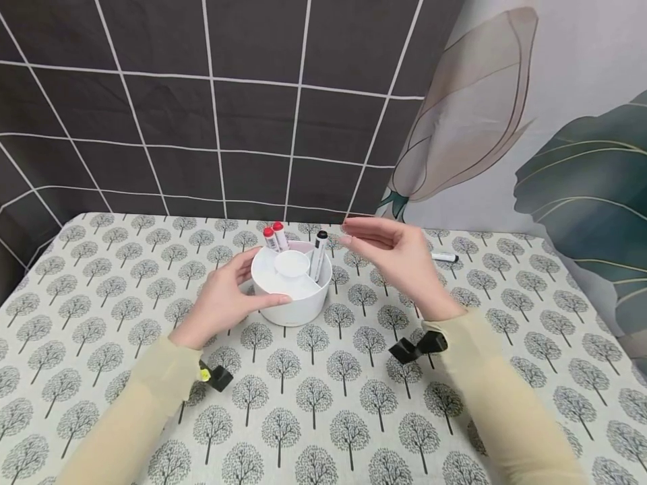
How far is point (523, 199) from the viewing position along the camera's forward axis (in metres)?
0.649

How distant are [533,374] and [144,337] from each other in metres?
0.582

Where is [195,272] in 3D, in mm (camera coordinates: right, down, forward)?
(-235, 61, 556)

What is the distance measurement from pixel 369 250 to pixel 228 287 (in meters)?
0.189

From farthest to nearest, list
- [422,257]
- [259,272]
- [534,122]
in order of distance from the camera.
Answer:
[534,122]
[259,272]
[422,257]

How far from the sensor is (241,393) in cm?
42.8

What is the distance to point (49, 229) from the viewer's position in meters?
0.586

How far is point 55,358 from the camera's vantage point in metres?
0.416

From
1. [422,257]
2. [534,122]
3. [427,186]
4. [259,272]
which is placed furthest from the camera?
[427,186]

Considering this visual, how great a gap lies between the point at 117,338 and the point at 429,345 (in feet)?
1.452

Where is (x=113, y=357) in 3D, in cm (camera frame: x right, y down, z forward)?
(-30.9, 19.0, 43.2)

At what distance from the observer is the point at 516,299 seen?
597mm

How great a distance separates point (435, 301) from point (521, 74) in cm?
35.7

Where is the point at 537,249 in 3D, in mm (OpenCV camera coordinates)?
(417, 16, 686)

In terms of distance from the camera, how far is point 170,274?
543mm

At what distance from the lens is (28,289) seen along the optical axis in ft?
1.568

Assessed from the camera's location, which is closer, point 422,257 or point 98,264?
point 422,257

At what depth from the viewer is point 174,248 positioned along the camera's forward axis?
585mm

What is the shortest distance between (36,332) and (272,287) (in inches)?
14.95

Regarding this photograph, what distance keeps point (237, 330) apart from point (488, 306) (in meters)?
0.425

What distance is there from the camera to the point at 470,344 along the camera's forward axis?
1.200 ft

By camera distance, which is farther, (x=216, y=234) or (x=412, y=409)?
(x=216, y=234)

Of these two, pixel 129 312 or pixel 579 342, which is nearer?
pixel 129 312
